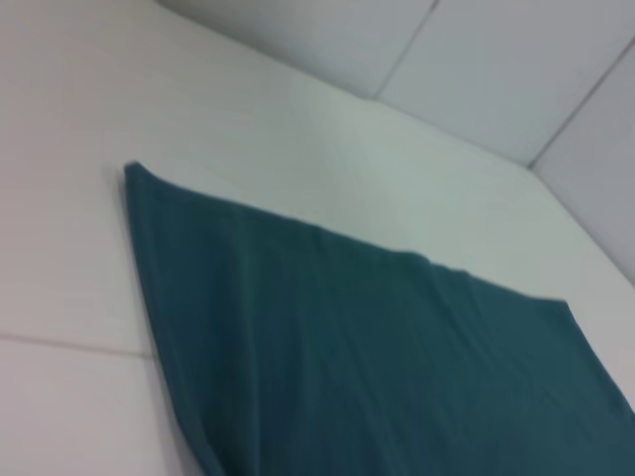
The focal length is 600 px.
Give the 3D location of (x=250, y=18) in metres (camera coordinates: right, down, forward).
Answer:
(-0.084, -0.308, 0.837)

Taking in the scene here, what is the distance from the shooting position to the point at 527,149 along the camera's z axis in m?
1.136

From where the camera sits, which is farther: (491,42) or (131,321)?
(491,42)

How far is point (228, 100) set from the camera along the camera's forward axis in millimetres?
680

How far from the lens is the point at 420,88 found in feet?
3.229

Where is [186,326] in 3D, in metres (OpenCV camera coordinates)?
(-0.078, 0.053, 0.379)

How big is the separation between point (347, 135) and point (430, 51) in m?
0.253

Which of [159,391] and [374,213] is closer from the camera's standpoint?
[159,391]

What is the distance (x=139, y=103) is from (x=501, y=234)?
1.643 ft

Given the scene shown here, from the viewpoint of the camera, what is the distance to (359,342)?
0.463 meters

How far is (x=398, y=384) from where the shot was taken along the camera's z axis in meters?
0.449

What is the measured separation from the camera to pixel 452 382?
1.603 ft

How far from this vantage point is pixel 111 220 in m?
0.423

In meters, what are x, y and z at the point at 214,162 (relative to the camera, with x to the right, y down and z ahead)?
(-0.089, -0.074, 0.558)

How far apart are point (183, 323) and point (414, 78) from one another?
2.326ft

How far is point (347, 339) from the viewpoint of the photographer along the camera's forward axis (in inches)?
18.01

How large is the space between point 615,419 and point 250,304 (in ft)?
1.260

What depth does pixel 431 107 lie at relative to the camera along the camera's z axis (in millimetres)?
1014

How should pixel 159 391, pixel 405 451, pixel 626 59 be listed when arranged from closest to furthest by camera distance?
1. pixel 159 391
2. pixel 405 451
3. pixel 626 59

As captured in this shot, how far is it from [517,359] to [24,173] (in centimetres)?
44.8

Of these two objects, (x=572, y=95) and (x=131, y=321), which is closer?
(x=131, y=321)

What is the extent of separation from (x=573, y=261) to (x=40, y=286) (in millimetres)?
767

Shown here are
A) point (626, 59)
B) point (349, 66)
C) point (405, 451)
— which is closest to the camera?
point (405, 451)
